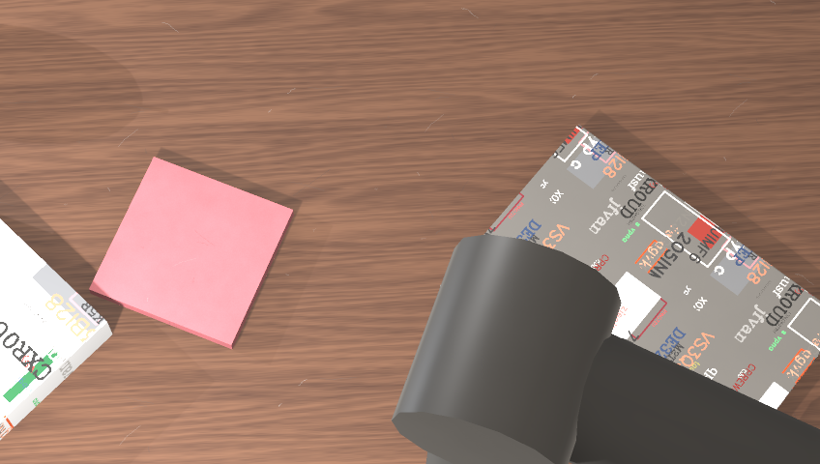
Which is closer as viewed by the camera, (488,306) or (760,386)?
(488,306)

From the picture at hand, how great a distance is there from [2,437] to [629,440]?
29.72 inches

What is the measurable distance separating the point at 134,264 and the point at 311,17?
0.231 metres

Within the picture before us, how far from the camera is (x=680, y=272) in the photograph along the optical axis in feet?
4.561

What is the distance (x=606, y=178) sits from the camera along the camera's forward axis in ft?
4.643

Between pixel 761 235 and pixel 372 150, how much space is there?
0.931 ft

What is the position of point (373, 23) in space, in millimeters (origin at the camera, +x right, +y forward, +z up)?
(-27, 1474, 154)

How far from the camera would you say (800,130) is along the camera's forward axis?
1446mm

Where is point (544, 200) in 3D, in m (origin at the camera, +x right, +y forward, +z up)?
(0.095, 1.409, 0.022)

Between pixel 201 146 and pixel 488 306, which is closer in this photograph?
pixel 488 306

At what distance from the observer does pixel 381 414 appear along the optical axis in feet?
4.488

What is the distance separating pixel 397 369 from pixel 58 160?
0.950ft

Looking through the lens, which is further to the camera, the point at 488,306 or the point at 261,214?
the point at 261,214

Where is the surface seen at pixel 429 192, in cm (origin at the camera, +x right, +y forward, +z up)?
(1.4, 142.6, 2.8)

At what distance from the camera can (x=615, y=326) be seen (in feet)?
4.514

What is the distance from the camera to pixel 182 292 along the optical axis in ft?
4.553

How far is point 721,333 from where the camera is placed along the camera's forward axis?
137.5 centimetres

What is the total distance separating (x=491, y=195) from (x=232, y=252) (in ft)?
0.620

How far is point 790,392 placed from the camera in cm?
137.5

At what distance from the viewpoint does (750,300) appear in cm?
138.3

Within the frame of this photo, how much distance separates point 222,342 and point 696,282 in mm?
331
